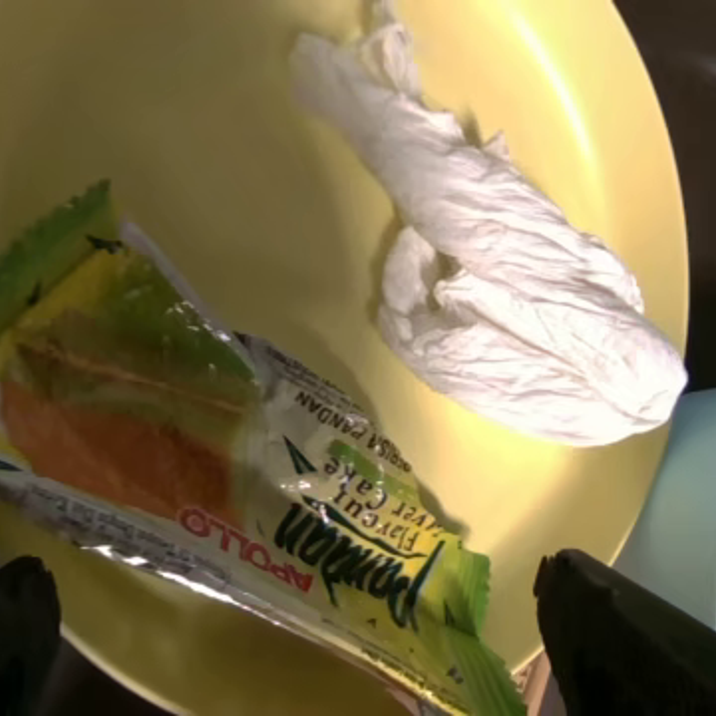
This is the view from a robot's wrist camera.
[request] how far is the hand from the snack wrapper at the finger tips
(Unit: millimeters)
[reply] Around 44 millimeters, I'd say.
